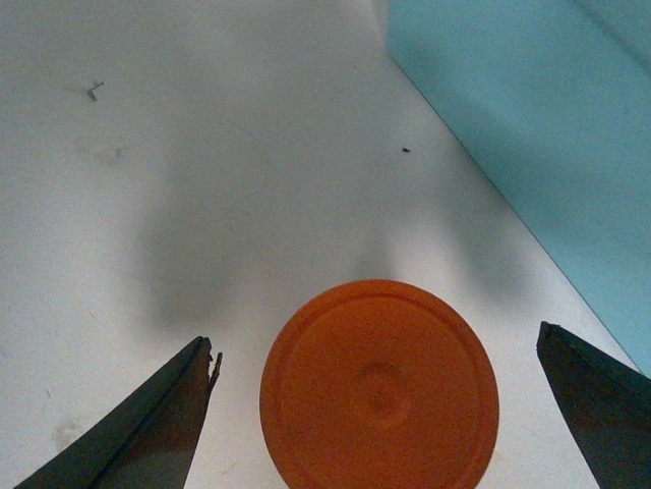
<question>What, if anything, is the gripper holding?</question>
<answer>Nothing</answer>
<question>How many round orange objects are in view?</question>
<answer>There is one round orange object.</answer>
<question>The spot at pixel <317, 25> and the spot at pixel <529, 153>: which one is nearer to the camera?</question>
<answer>spot at pixel <529, 153></answer>
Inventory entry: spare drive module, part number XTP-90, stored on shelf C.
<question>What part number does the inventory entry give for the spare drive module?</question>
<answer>The part number is XTP-90.</answer>
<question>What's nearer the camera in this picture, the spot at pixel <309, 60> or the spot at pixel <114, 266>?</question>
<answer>spot at pixel <114, 266></answer>
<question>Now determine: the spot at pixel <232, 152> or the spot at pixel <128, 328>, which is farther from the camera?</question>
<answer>spot at pixel <232, 152></answer>
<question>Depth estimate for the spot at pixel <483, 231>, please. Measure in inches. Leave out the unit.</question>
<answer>7.0</answer>
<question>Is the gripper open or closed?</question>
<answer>The gripper is open.</answer>
